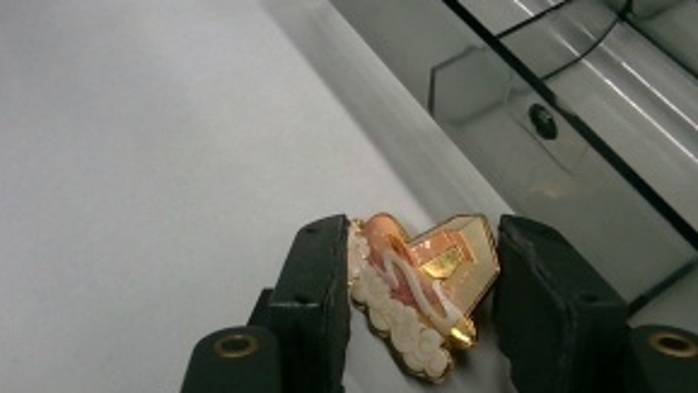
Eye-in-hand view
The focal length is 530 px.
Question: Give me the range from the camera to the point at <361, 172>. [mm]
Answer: 128mm

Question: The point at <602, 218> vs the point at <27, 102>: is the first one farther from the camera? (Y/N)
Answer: N

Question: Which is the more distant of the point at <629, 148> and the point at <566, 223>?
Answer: The point at <629, 148>

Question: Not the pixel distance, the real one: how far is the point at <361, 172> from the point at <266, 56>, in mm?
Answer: 48mm

